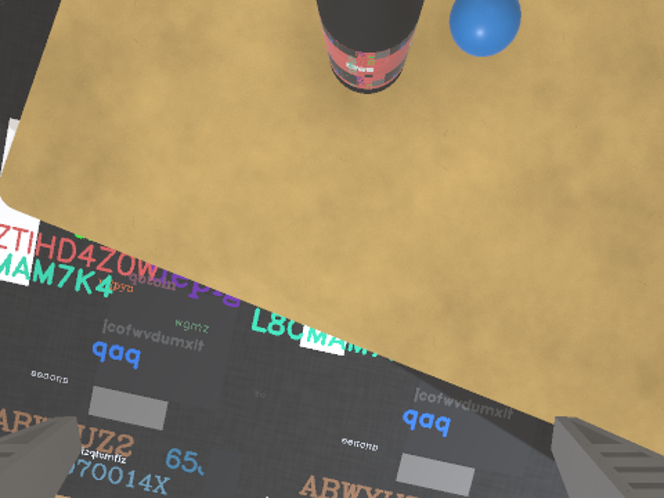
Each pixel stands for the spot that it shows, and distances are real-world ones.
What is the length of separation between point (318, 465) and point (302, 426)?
30mm

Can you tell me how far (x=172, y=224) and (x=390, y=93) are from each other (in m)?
0.170

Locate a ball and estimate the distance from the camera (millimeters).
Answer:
(484, 25), 299 millimeters

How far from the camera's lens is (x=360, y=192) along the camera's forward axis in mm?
351

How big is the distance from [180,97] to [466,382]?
271 millimetres

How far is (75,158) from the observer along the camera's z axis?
36.0cm

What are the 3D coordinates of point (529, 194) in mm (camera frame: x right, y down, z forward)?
(132, -37, 345)

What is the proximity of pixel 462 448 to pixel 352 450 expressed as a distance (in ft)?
0.253

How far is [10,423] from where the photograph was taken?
37.9cm

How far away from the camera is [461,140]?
1.131 ft

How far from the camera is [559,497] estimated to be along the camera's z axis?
36.2cm

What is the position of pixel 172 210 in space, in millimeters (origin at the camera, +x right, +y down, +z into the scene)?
(-106, -25, 359)

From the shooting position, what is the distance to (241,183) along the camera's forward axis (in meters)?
0.355

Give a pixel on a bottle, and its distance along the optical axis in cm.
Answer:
(368, 40), 23.4 cm

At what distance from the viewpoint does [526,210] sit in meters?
0.346

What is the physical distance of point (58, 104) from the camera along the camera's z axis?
35.7cm
